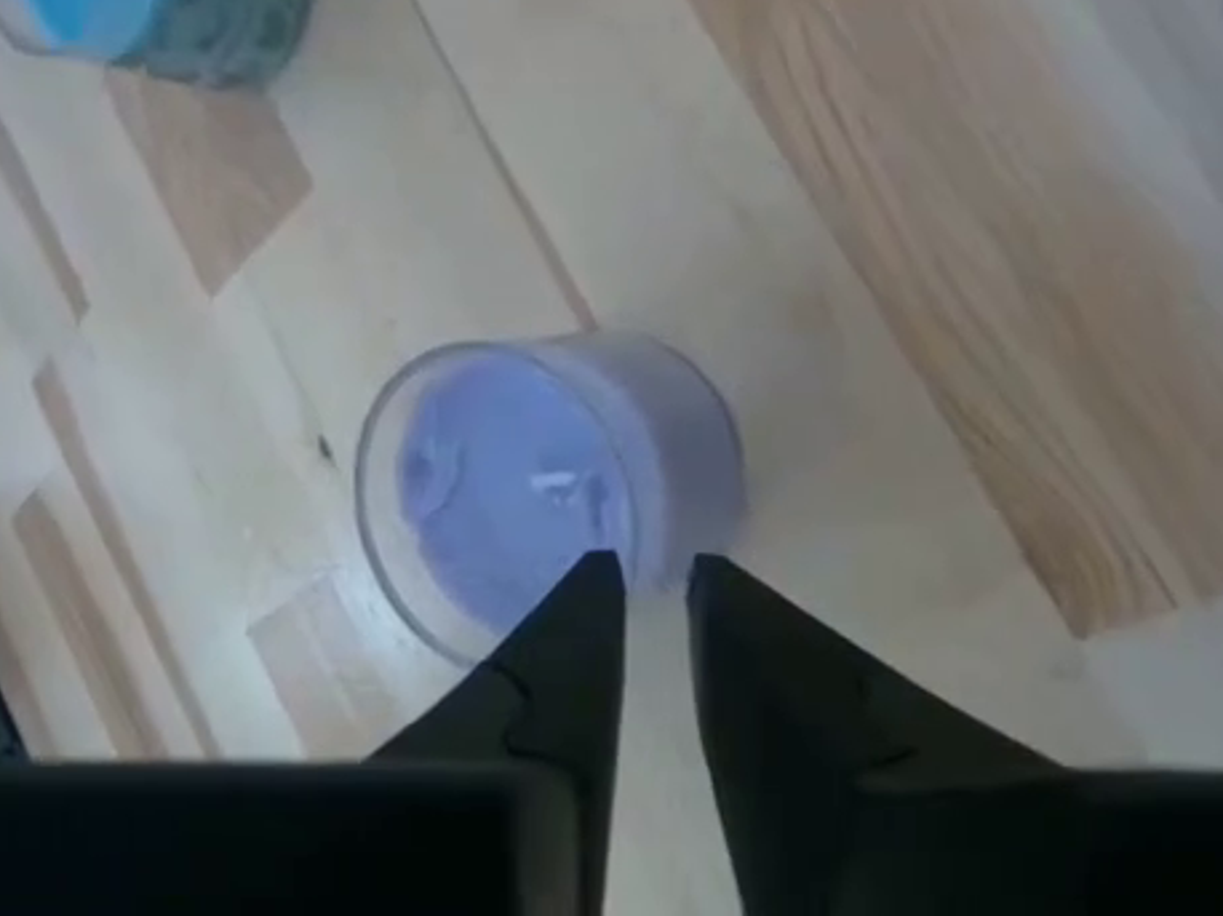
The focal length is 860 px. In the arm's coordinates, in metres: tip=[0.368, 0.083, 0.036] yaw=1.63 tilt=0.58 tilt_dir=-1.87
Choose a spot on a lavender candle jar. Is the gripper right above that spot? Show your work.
Lavender candle jar: at (548, 447)
Going straight down, the gripper lands at: (770, 513)
Gap right in the picture ≈ -0.018 m
Gap up in the picture ≈ 0.015 m
Picture right, in the arm's axes = (cos(yaw), sin(yaw)) = (cos(1.63), sin(1.63)) = (-0.059, 0.998)
Picture up, in the arm's axes = (-sin(yaw), cos(yaw)) = (-0.998, -0.059)
Move = gap right · picture right + gap up · picture up = -0.018 · (-0.059, 0.998) + 0.015 · (-0.998, -0.059) = (-0.014, -0.019) m
Target = tip + move = (0.368, 0.083) + (-0.014, -0.019) = (0.354, 0.064) m
Length of the move = √((-0.014)² + (-0.019)²) = 0.024 m
Lined up (within 0.02 m)? 0.024 ≥ 0.02, so no
